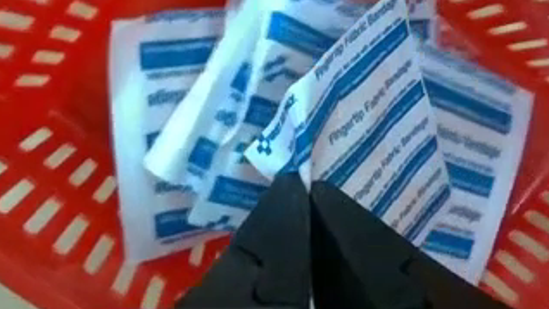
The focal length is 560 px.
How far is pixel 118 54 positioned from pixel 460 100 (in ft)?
0.273

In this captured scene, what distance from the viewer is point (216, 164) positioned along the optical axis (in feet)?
0.381

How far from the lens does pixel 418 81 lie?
12.9 cm

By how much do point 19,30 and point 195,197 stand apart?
0.050 m

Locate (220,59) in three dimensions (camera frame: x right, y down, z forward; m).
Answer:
(-0.011, -0.020, 0.115)

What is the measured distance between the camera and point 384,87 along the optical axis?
0.122m

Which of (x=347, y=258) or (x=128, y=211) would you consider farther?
(x=128, y=211)

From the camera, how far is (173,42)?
0.383 feet

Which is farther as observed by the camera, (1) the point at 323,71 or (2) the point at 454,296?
(1) the point at 323,71

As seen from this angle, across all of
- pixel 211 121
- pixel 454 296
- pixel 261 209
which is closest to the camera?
pixel 454 296

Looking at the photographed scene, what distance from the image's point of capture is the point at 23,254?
10.2 centimetres

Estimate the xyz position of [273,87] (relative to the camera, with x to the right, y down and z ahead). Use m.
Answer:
(0.000, -0.014, 0.117)

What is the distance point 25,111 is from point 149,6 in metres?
0.041

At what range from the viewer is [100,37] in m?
0.142

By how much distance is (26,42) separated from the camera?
0.116 m

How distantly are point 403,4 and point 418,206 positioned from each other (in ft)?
0.161

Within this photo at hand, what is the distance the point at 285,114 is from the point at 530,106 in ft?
0.245

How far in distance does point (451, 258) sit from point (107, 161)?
93mm

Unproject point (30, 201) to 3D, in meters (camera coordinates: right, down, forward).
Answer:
(-0.051, 0.009, 0.115)

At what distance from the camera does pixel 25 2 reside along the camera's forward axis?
0.105 metres

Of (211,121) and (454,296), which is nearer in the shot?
(454,296)

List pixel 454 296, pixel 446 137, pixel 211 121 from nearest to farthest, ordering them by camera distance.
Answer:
pixel 454 296 < pixel 211 121 < pixel 446 137

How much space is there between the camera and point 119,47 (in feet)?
0.382
